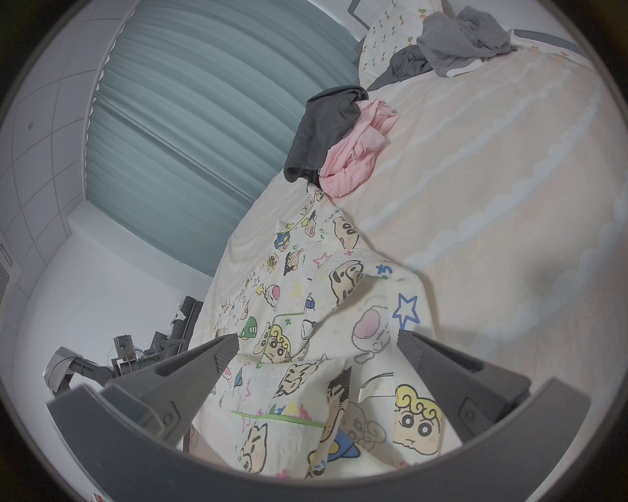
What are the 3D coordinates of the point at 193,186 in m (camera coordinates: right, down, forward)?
(-1.239, -0.665, 1.447)

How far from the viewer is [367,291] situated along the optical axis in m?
0.15

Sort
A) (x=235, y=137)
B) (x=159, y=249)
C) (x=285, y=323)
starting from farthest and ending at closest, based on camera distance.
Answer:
1. (x=159, y=249)
2. (x=235, y=137)
3. (x=285, y=323)

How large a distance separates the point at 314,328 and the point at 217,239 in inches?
85.51

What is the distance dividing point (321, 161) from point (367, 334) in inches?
10.32

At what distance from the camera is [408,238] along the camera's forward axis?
5.66 inches

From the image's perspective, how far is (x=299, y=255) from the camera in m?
0.26

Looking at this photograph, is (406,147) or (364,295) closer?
(364,295)

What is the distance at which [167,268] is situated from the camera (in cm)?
194.8

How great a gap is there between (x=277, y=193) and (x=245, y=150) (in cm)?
90.8

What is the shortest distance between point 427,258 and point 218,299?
2.420 ft

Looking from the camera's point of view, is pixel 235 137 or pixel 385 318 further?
pixel 235 137

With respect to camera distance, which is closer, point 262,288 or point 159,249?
point 262,288

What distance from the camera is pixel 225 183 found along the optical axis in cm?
148.0

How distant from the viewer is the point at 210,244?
198.8 centimetres

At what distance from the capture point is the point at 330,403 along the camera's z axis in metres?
0.09

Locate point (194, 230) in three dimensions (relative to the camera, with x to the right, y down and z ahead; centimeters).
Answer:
(-146.6, -25.0, 181.7)

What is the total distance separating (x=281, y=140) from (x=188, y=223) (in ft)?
4.78

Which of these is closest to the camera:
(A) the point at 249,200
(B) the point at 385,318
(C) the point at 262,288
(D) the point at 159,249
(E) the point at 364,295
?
(B) the point at 385,318

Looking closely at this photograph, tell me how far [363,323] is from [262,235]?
49.0 centimetres

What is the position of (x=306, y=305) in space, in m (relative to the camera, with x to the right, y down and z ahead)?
(-0.008, 0.059, 0.178)

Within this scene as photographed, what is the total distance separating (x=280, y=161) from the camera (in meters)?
1.39

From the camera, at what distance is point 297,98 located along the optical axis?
1.03 metres
